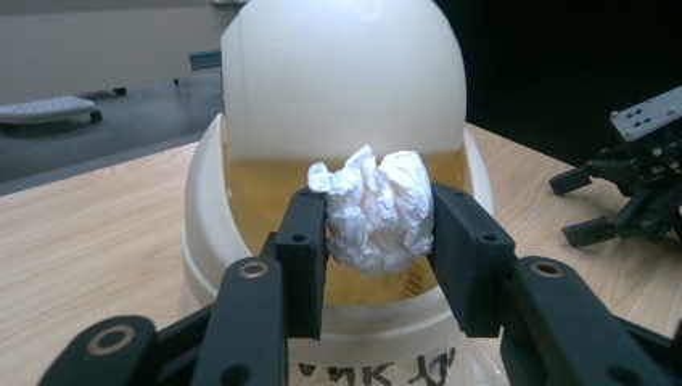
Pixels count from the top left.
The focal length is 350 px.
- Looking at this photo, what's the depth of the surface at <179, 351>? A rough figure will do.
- Maybe 6 centimetres.
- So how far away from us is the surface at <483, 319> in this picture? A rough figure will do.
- 8 centimetres from the camera.
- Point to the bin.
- <346, 89>
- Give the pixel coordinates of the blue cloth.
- I can't find the blue cloth in this picture.
